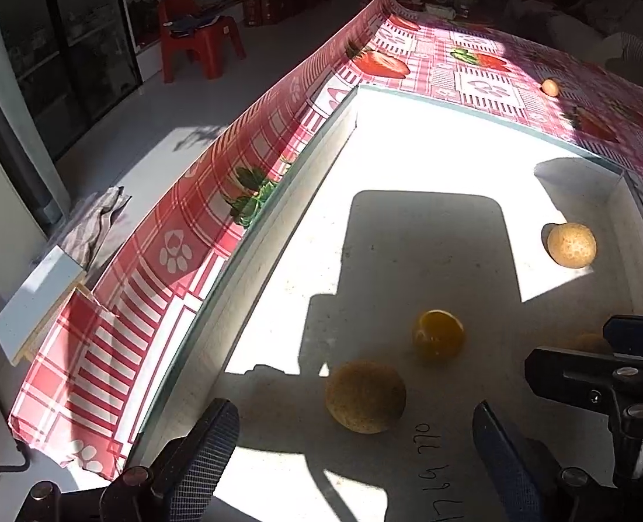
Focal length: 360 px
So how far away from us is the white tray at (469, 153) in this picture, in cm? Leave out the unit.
23.5
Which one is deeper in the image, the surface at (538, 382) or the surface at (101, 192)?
surface at (101, 192)
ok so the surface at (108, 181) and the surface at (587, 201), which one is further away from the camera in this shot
surface at (108, 181)
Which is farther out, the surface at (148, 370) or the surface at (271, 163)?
surface at (271, 163)
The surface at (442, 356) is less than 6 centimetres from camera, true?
Nope
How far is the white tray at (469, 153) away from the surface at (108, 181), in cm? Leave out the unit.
135.1
